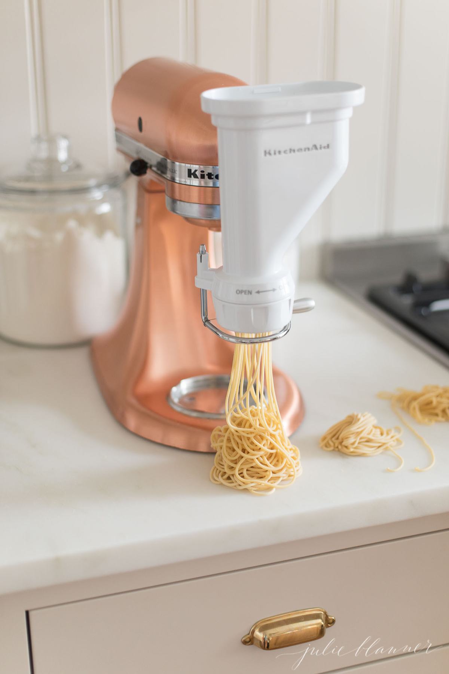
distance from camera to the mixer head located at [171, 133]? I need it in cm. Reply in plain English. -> Around 90.4 centimeters.
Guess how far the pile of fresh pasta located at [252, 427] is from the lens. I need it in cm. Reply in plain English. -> 92.4 centimeters from the camera.
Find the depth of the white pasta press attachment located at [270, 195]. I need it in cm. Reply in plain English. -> Roughly 81.6 centimeters from the viewpoint.
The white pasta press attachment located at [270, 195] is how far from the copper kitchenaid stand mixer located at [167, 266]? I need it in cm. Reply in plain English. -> It's about 24.5 centimeters.
